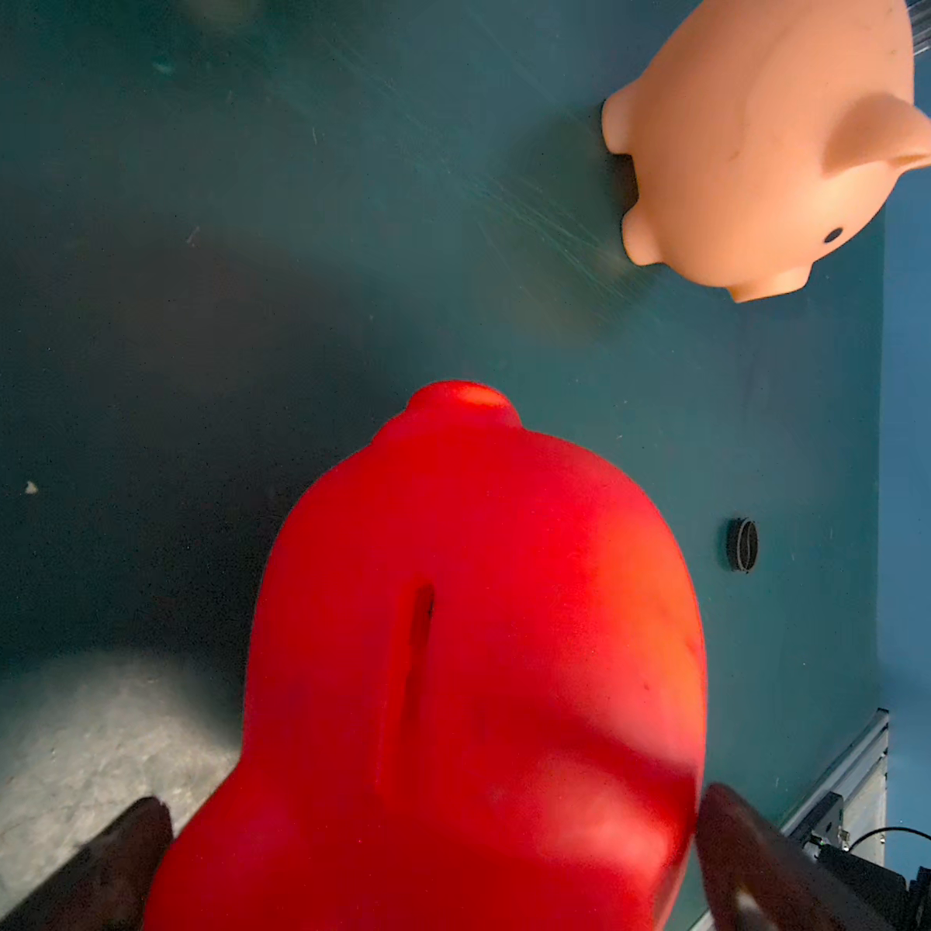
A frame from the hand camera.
Operator question: is the pink pig on the right of the gripper? Format: JSON
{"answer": true}
Robot, how far up or down in your own frame do you need to shift to line up with the pink pig, in inches? Format: JSON Positive means up.
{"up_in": 4.3}
side-to-side offset of the red piggy bank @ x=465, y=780 from fingertips
Report lengths in inches. Format: JSON Use signs: + is right.
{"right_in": 0.2}
Measured only along the gripper's pointing direction, how far away from the fingertips is the pink pig, in inches? Format: JSON
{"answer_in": 6.5}
